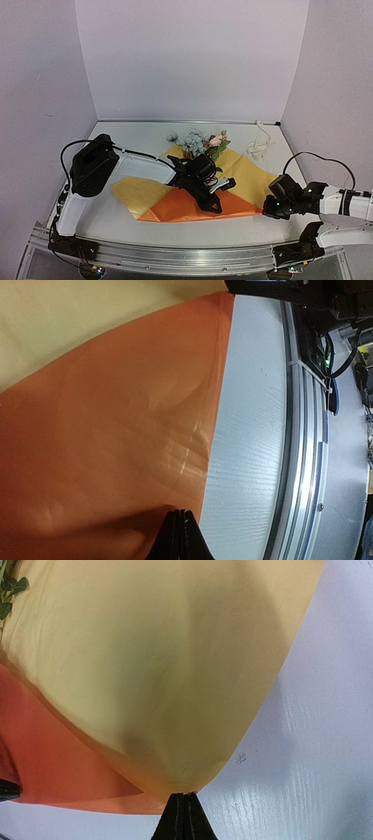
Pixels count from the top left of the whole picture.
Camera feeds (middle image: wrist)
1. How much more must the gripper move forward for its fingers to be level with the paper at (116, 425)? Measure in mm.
26 mm.
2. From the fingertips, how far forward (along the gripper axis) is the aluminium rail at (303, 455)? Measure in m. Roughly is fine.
0.09 m.
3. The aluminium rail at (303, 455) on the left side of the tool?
No.
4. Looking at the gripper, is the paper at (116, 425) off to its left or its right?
Left.
